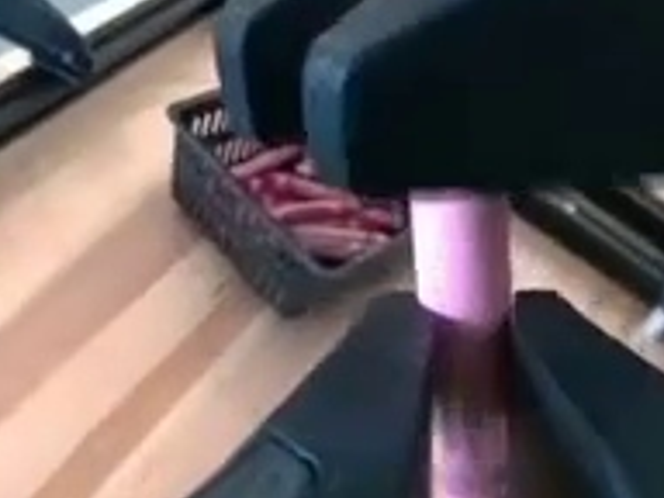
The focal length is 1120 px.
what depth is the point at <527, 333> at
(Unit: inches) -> 3.7 inches.
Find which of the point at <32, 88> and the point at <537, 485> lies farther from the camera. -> The point at <32, 88>.
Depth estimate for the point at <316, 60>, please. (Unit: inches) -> 3.1 inches.
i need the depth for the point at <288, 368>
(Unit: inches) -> 19.9 inches.
